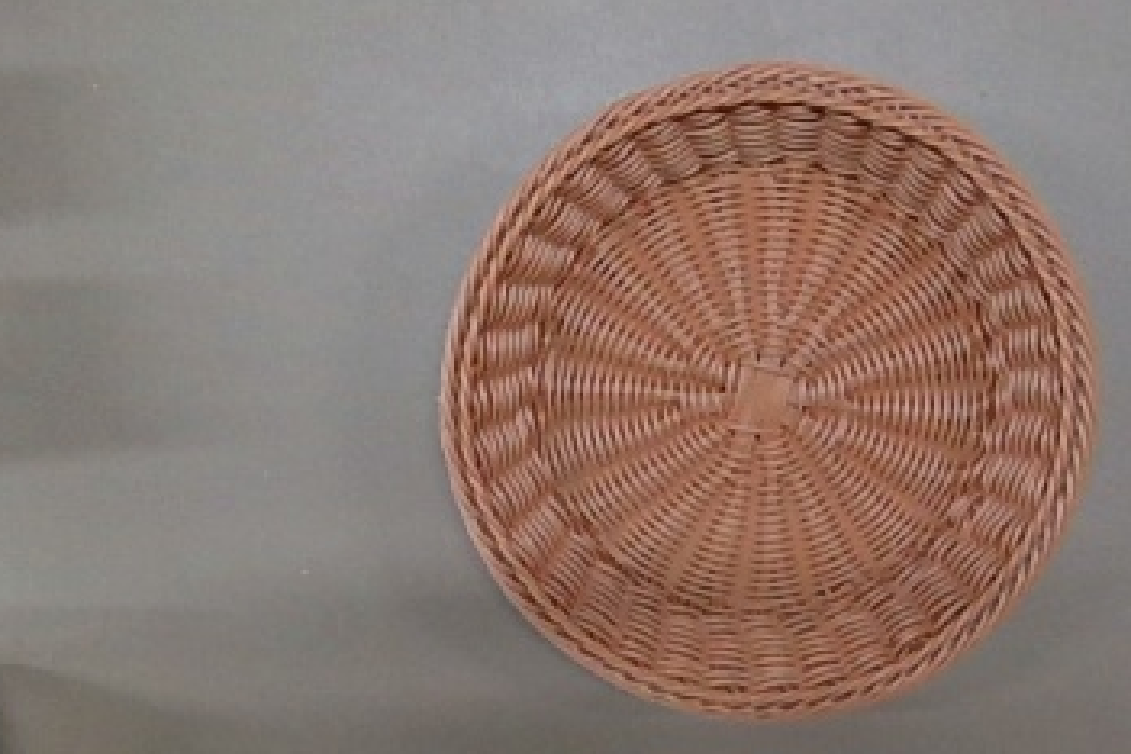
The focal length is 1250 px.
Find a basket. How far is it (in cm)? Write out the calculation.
Location: (765, 397)
Opposite edges: (622, 686), (915, 100)
Apparent size = √((915 − 622)² + (686 − 100)²) = 655 px
Real size ≈ 29.3 cm
Depth = focal length × real size / apparent size = 1250 × 29.3 / 655 = 55.9 cm
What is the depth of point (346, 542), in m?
0.633
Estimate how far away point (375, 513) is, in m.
0.630
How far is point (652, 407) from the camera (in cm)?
61.2
